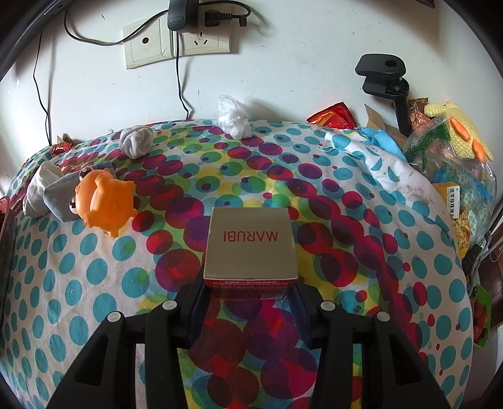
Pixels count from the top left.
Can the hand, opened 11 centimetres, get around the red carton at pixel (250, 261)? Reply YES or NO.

YES.

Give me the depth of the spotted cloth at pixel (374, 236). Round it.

15 centimetres or so.

